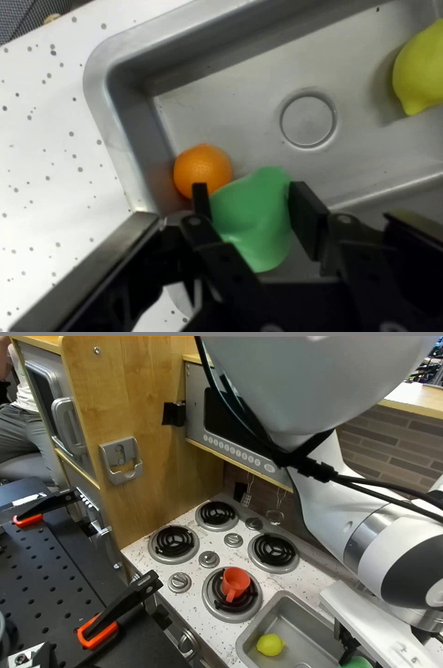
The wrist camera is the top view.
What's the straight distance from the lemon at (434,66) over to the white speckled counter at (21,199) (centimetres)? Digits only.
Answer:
26
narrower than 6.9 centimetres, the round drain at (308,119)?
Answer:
Yes.
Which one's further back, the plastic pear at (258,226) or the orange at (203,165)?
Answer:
orange
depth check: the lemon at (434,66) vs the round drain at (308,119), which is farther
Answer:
round drain
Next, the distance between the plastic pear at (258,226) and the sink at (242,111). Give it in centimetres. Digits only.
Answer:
12
